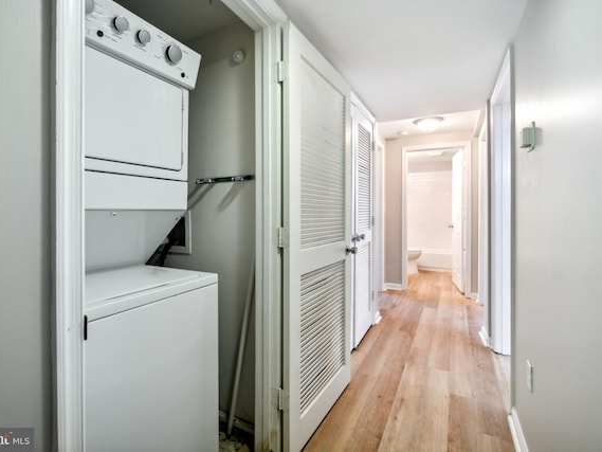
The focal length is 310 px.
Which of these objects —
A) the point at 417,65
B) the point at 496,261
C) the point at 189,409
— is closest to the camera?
the point at 189,409

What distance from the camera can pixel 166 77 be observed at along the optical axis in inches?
51.3

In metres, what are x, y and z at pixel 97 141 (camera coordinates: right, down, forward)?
(-0.71, -0.30, 1.08)

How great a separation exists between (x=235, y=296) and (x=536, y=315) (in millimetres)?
1396

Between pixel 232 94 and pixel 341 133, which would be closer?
pixel 232 94

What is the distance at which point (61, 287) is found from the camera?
2.13 ft

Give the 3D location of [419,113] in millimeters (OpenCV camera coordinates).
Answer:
(1140, -1081, 3000)

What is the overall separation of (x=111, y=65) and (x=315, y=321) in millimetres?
1470

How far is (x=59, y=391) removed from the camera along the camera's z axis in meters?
0.65

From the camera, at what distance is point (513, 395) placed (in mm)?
1745

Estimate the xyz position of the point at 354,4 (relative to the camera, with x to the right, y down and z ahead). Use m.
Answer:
(0.25, -1.02, 1.43)

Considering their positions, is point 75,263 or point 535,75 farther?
point 535,75

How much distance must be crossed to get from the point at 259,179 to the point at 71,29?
2.93 ft

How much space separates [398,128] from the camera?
4.06 metres

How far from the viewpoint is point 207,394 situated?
1288 millimetres

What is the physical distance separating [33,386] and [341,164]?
1789 mm

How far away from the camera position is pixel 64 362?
2.15 feet

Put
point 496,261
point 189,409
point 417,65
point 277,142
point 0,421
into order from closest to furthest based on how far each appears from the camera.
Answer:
point 0,421 < point 189,409 < point 277,142 < point 417,65 < point 496,261

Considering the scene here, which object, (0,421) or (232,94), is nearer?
(0,421)

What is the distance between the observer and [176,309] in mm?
1153

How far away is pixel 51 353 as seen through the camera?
65cm

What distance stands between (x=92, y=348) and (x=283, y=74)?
1.28m

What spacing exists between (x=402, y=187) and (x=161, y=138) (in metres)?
3.90
